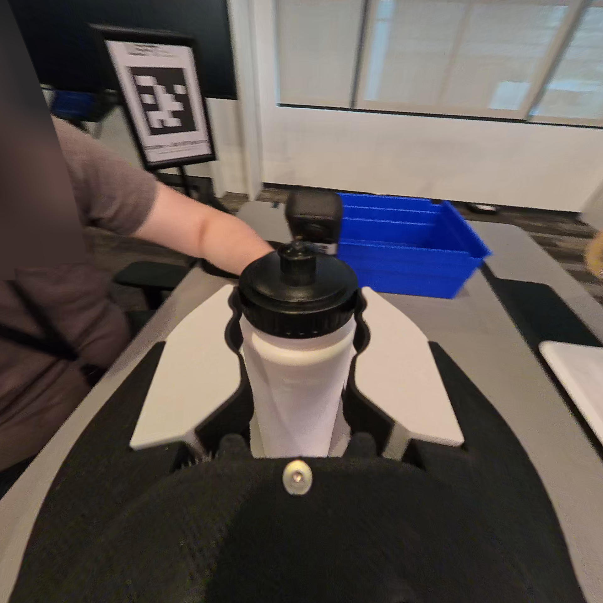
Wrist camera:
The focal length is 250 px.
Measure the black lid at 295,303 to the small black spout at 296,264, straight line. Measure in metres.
0.019
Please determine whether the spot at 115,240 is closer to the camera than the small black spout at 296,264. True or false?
false
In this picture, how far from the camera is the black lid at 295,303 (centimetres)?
11.6
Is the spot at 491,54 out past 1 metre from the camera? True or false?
true
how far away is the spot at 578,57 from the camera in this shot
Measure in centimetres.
197.7
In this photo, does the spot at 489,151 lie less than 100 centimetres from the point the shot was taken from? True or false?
false
